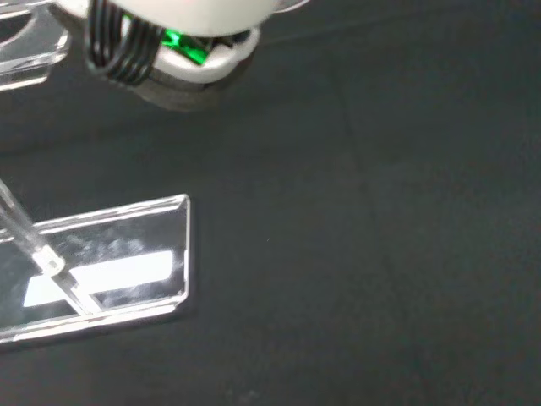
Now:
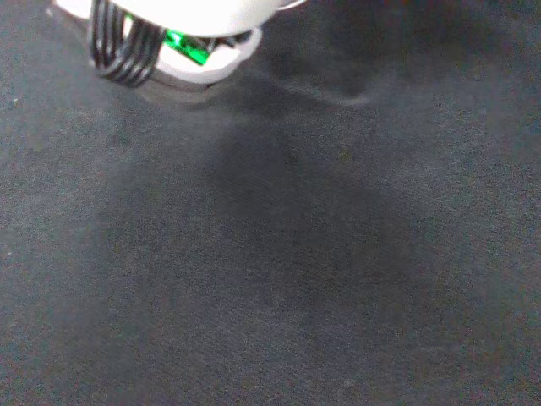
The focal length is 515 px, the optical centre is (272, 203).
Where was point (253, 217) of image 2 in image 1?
[376, 279]
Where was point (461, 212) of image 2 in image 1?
[456, 274]
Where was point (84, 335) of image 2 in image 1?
[319, 323]
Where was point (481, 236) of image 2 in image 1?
[464, 282]
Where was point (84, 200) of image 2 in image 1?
[305, 275]
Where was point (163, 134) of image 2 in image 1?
[332, 248]
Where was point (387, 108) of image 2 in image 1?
[423, 235]
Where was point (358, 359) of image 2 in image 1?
[424, 326]
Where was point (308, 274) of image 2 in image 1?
[401, 298]
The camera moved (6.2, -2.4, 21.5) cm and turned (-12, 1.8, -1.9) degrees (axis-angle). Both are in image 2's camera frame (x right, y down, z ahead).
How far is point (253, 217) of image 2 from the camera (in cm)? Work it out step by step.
Match in image 1: (376, 279)
Lens distortion: small
Without the rotation = (376, 279) rotated by (12, -1.8, 1.9) degrees = (358, 174)
Shift in x = 358 - 253 = 105 px
Pixels from centre = 358 - 272 = 86 px
Depth = (focal length * move right - pixels from centre * move ahead) / shift = (515 * 6.2 - 86 * 21.5) / 105 = (3193 - 1849) / 105 = 1344 / 105 = 12.8 cm
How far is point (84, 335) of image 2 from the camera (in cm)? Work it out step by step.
Match in image 1: (319, 323)
Lens distortion: small
Without the rotation = (319, 323) rotated by (12, -1.8, 1.9) degrees = (300, 214)
Shift in x = 300 - 84 = 216 px
Pixels from centre = 300 - 272 = 28 px
Depth = (focal length * move right - pixels from centre * move ahead) / shift = (515 * 6.2 - 28 * 21.5) / 216 = (3193 - 602) / 216 = 2591 / 216 = 12.0 cm
